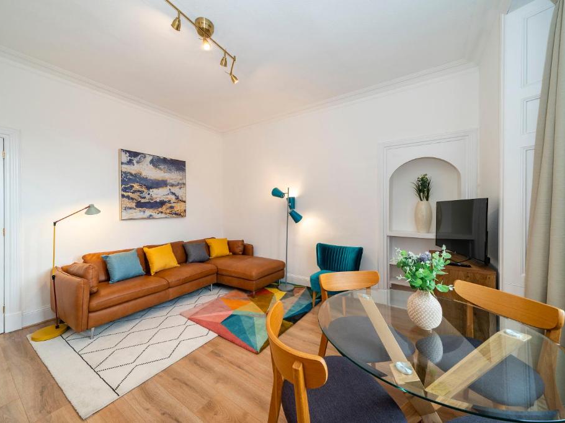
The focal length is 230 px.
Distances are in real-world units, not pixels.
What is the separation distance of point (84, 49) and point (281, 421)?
12.8 ft

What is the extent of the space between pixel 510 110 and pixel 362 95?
1.89 metres

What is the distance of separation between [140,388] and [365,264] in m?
2.95

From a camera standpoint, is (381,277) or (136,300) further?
(381,277)

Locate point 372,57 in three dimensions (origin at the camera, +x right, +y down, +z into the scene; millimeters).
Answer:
(1049, -1794, 2727)

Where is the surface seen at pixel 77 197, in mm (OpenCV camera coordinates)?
(-2721, -183, 3046)

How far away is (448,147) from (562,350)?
2.47m

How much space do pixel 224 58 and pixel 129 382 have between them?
307 cm

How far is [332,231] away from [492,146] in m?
2.17

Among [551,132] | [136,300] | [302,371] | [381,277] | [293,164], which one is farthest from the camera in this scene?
[293,164]

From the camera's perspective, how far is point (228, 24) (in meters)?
2.19

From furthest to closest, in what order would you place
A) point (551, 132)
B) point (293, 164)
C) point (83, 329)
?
point (293, 164)
point (83, 329)
point (551, 132)

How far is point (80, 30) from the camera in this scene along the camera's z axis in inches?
87.2

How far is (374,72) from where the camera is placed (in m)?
3.01

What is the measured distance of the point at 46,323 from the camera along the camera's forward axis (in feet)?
8.96

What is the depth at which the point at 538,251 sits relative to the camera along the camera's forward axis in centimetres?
152

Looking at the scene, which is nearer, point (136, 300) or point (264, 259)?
point (136, 300)

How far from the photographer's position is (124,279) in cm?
299

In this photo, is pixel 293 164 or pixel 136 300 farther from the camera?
pixel 293 164

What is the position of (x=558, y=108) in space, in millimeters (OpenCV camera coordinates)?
(1660, -623, 1426)

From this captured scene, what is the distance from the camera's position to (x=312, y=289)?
128 inches

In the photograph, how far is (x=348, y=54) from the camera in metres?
2.66

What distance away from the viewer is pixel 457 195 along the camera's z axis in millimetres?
3039
